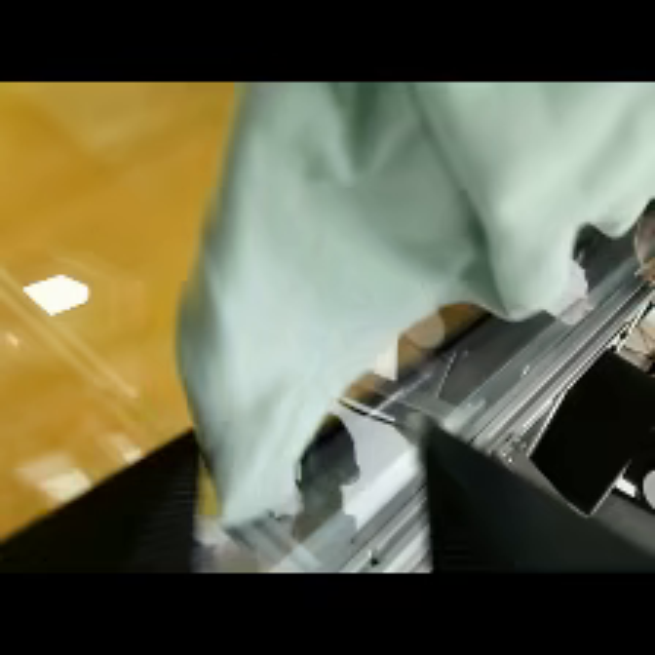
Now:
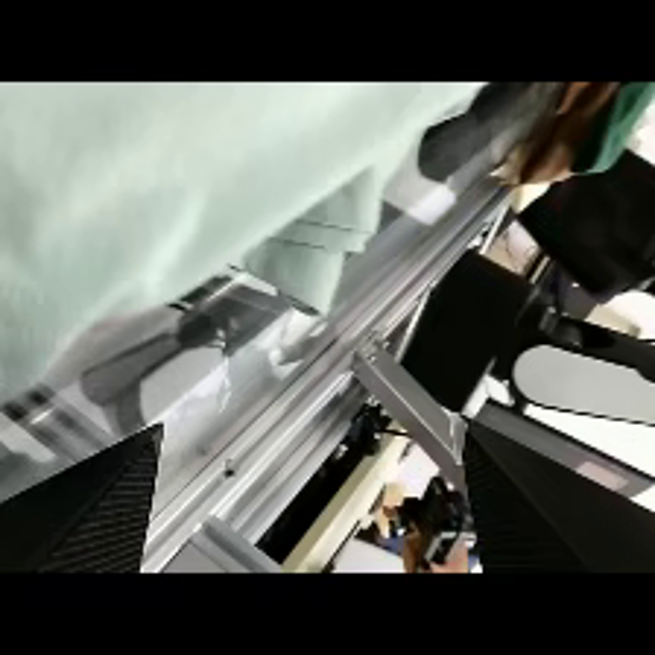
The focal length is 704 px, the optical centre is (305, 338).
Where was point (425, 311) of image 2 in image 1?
[559, 411]
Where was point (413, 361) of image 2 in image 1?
[546, 456]
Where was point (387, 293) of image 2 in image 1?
[525, 394]
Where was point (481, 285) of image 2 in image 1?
[619, 387]
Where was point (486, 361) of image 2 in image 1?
[622, 464]
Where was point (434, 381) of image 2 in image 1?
[566, 478]
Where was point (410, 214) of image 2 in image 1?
[552, 323]
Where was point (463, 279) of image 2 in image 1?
[601, 380]
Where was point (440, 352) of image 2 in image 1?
[574, 450]
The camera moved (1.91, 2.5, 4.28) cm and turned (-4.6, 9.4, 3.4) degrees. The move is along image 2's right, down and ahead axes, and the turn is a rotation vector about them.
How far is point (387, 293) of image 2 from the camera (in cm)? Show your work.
In image 1: (525, 394)
Lens distortion: small
With the camera's turn undone = (525, 394) rotated by (4.6, -9.4, -3.4) degrees = (404, 327)
Parallax in y = 327 − 293 = 34 px
Pixels from centre = 327 − 338 = -11 px
Depth = (focal length × move down − pixels from centre × move ahead) ÷ parallax = (704 × 2.5 − (-11) × 4.28) ÷ 34 = (1760 − (-47.08)) ÷ 34 = 1807.08 ÷ 34 = 53.1 cm
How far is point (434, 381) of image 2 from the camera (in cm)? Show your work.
In image 1: (566, 478)
Lens distortion: small
With the camera's turn undone = (566, 478) rotated by (4.6, -9.4, -3.4) degrees = (445, 404)
Parallax in y = 404 − 381 = 23 px
Pixels from centre = 404 − 338 = 66 px
Depth = (focal length × move down − pixels from centre × move ahead) ÷ parallax = (704 × 2.5 − 66 × 4.28) ÷ 23 = (1760 − 282.48) ÷ 23 = 1477.52 ÷ 23 = 64.2 cm
